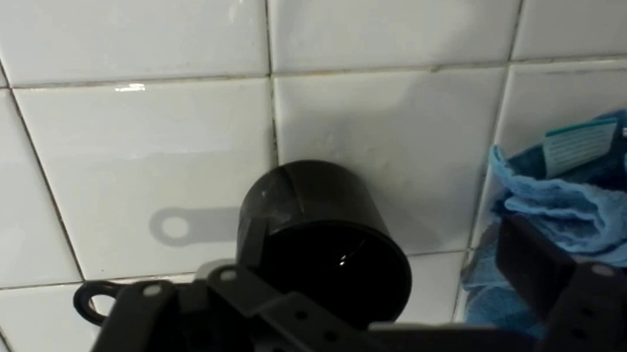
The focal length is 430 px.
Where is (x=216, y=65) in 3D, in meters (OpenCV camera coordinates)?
(-0.042, -0.048, 0.184)

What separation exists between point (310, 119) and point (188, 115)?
0.06 metres

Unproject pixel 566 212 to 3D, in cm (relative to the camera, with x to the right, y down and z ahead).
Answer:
(11.2, 1.6, 19.1)

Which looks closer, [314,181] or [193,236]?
[314,181]

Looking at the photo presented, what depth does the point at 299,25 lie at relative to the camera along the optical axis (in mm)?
180

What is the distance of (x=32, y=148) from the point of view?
193mm

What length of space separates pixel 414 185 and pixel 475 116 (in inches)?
1.81

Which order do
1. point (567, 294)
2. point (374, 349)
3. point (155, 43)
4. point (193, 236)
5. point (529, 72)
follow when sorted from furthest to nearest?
1. point (193, 236)
2. point (529, 72)
3. point (155, 43)
4. point (567, 294)
5. point (374, 349)

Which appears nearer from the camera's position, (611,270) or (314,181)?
(611,270)

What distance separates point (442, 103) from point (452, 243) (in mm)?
89

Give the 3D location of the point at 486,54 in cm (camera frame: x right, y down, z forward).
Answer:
(7.9, -5.5, 19.6)

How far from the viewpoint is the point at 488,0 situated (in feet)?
0.60

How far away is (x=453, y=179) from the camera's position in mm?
228

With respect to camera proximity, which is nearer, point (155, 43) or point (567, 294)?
point (567, 294)

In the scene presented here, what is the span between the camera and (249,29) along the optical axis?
0.18m

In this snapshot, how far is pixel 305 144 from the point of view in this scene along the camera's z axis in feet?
0.68

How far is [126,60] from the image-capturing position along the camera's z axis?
179mm

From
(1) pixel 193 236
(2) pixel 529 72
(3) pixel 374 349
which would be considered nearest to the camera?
(3) pixel 374 349

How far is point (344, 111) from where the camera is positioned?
0.20 metres

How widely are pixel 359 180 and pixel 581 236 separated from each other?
9.9 cm

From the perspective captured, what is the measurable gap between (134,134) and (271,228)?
83 mm

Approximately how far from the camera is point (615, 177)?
218mm
